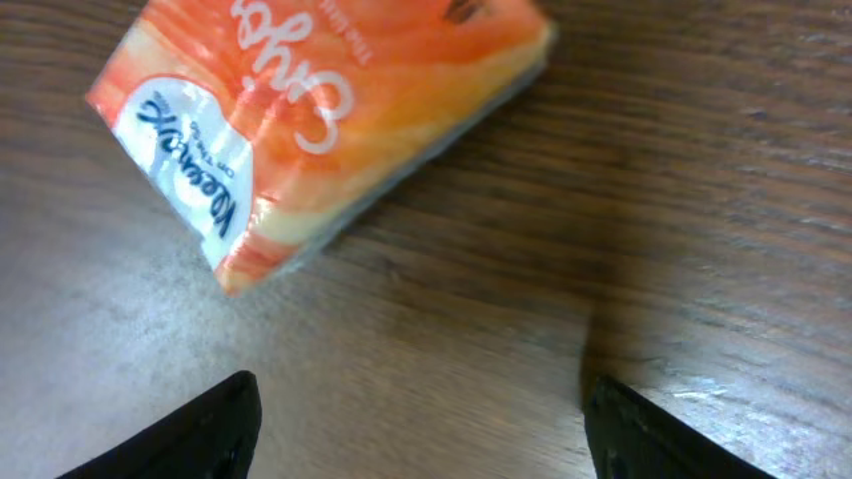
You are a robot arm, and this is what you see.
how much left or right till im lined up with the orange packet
Left by 0.023 m.
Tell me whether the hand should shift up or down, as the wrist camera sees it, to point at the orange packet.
Up.
